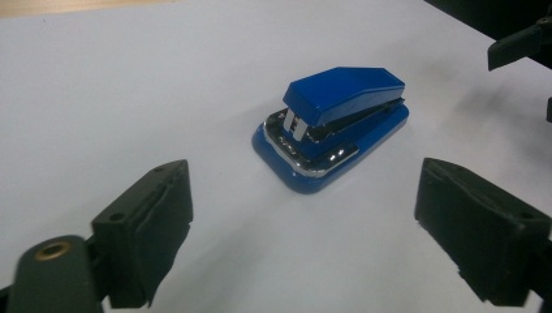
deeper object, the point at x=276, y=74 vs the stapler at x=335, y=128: point at x=276, y=74
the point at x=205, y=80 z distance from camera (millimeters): 215
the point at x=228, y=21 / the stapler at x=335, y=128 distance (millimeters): 177
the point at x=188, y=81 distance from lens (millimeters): 209
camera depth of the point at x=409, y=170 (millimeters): 203
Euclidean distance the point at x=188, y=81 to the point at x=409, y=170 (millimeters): 175
